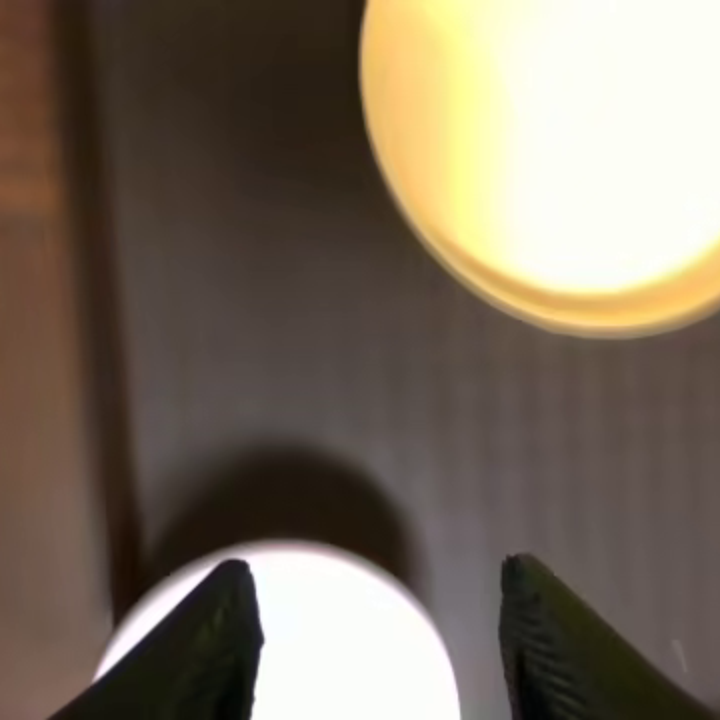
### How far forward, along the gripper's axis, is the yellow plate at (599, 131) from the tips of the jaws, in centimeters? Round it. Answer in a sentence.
In the gripper's forward direction, the gap from the tips to the yellow plate at (599, 131) measures 20 cm.

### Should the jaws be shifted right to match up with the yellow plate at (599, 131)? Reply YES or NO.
YES

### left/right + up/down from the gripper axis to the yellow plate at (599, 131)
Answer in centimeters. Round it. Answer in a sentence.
The sideways and vertical offset from the gripper's axis to the yellow plate at (599, 131) is 9 cm to the right and 4 cm up.

